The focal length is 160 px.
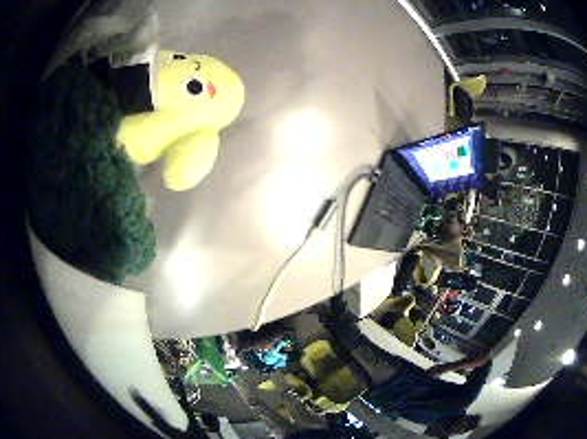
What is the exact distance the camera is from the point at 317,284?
15.37 inches

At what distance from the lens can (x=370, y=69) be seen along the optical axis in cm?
24.1

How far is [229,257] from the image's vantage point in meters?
0.270

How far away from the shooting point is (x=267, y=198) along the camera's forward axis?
0.860 ft

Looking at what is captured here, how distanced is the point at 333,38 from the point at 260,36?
0.149 m

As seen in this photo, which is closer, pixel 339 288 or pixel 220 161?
pixel 220 161

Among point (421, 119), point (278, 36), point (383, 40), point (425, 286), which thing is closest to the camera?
point (278, 36)

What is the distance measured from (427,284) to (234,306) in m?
3.217

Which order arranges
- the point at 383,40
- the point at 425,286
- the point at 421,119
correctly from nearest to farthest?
1. the point at 383,40
2. the point at 421,119
3. the point at 425,286

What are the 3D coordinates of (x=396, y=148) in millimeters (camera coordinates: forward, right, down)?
(312, 239, -160)

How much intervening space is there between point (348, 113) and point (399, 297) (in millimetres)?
2780

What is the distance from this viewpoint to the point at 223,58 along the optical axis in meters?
0.151

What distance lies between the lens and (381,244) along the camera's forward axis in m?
0.444

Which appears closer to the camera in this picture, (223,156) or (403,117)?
(223,156)

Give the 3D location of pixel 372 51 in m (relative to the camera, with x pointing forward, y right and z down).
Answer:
(0.223, 0.169, -0.380)

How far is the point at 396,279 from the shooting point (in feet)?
7.108

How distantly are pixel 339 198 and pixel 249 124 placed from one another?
221 millimetres

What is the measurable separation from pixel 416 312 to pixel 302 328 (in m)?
2.287

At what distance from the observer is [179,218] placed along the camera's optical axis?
21.5 cm

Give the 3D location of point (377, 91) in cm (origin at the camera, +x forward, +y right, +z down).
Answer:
(27.0, 18.4, -28.8)

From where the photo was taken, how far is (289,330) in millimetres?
1024

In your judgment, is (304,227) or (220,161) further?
(304,227)

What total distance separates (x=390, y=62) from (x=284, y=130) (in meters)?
0.366
